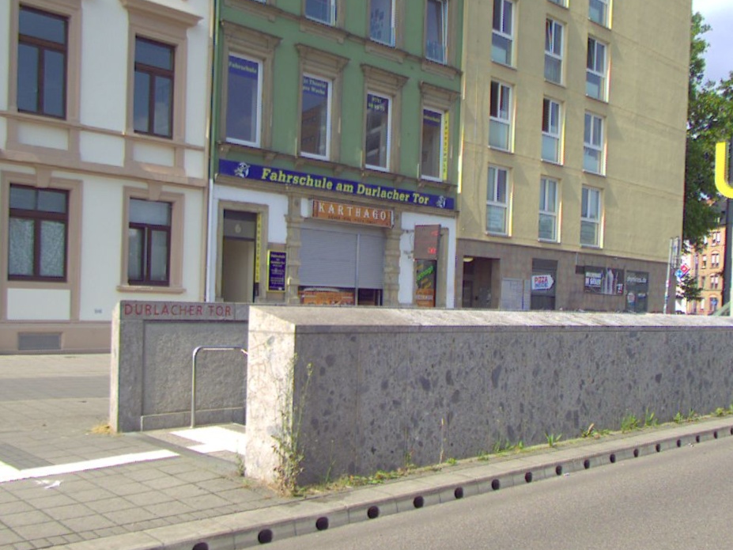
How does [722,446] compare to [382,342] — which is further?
[722,446]

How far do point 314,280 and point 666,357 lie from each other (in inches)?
479

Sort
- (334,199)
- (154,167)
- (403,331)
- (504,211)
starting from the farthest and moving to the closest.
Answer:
(504,211) > (334,199) > (154,167) > (403,331)

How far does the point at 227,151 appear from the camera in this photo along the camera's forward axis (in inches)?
744

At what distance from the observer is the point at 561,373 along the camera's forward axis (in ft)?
28.1

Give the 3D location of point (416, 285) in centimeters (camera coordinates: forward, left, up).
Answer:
(2525, -156, -33)

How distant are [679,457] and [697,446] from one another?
854 millimetres

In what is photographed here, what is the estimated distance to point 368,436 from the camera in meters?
6.53

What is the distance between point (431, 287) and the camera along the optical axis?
24510 mm

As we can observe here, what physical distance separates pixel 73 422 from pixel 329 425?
3258 mm

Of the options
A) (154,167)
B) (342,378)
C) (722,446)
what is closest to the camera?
(342,378)

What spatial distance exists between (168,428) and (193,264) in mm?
10466

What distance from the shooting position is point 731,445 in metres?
9.28

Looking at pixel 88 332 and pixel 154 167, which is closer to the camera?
pixel 88 332

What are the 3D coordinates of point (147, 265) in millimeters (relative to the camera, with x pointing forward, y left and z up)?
(17737, 5024, 211)

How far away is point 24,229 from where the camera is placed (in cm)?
1572

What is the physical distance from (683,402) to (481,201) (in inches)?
605

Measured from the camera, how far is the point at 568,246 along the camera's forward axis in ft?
95.6

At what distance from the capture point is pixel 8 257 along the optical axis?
15.5m

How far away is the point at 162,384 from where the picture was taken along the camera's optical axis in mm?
8095

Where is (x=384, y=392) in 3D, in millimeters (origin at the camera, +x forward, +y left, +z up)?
(6664, -151, -962)

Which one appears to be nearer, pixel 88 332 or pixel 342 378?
pixel 342 378

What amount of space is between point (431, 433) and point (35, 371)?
8518mm
